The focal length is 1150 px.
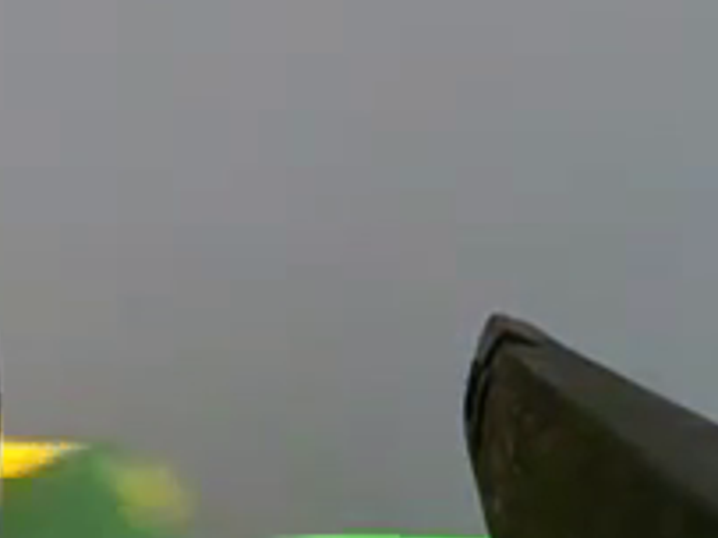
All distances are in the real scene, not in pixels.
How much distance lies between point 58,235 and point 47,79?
31mm

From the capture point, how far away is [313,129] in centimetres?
21.0

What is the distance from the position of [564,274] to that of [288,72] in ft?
0.20

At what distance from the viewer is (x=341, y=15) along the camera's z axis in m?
0.22

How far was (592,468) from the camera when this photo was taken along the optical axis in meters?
0.09

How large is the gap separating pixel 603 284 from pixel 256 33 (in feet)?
0.25

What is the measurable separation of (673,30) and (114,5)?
0.11 metres

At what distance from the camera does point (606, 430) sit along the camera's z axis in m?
0.09

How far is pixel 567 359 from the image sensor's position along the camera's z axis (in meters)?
0.10

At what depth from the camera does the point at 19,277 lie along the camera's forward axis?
192mm

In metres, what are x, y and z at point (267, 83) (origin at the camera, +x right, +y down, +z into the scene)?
(-0.018, -0.034, 0.211)

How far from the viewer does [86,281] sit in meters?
0.19

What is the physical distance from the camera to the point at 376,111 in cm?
21.3

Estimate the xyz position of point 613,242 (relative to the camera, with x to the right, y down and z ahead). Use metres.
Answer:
(0.043, -0.005, 0.214)

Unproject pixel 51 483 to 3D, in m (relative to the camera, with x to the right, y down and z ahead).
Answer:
(-0.037, 0.026, 0.135)

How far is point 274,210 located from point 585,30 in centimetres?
7.0

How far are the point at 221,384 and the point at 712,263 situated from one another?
89mm

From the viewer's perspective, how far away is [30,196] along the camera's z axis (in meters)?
0.20
